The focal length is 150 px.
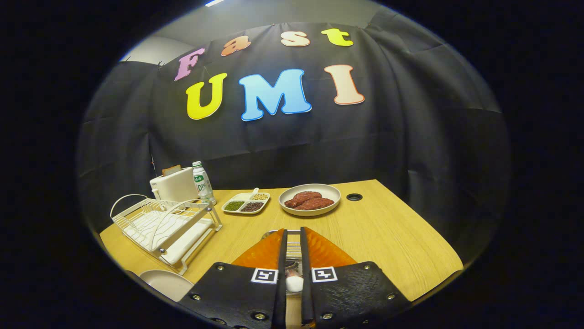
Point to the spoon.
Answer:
(294, 283)

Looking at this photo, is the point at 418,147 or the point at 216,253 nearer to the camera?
the point at 216,253

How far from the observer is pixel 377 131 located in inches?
25.79

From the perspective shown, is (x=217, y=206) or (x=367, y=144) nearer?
(x=217, y=206)

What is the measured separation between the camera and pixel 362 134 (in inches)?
26.34

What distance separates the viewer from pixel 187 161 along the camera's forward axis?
2.380ft

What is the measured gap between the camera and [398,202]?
1.215 ft

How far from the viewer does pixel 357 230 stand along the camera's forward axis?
293 mm

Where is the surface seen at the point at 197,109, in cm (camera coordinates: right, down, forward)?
(-57.1, -40.1, 65.8)

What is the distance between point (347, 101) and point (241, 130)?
1.832ft

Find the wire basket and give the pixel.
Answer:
(294, 250)

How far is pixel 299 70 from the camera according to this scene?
617 millimetres

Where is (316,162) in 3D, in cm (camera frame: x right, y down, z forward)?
(9.9, -4.2, 72.0)

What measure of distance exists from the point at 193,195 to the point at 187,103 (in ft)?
2.10

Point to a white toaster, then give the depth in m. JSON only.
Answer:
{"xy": [174, 185], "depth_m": 0.430}

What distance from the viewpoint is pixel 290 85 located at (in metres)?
0.64

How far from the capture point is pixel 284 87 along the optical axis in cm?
64.1

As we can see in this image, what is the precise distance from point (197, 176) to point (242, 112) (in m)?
0.42

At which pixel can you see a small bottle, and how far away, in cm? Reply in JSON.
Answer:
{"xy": [200, 183], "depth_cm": 46.8}

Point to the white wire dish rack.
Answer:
[164,224]

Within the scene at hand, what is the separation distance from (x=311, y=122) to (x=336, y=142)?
0.526 feet

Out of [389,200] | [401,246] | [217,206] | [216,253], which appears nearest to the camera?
[401,246]

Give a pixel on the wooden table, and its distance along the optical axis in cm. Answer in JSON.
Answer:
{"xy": [387, 237], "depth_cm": 23.8}
